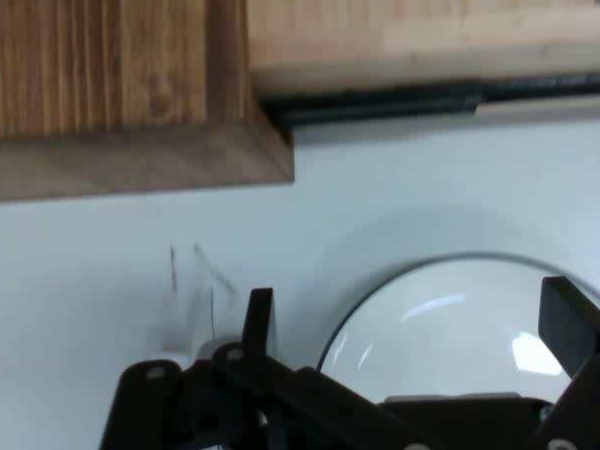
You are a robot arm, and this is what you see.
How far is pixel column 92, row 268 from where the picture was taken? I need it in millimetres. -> 382mm
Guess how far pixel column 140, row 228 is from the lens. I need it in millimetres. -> 381mm
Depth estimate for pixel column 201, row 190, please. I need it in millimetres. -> 376mm
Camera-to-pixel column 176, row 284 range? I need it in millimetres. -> 374mm
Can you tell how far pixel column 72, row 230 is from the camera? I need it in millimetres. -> 387mm
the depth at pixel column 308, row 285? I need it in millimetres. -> 361mm
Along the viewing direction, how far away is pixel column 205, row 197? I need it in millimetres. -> 378mm
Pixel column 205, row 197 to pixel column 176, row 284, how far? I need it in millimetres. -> 57mm
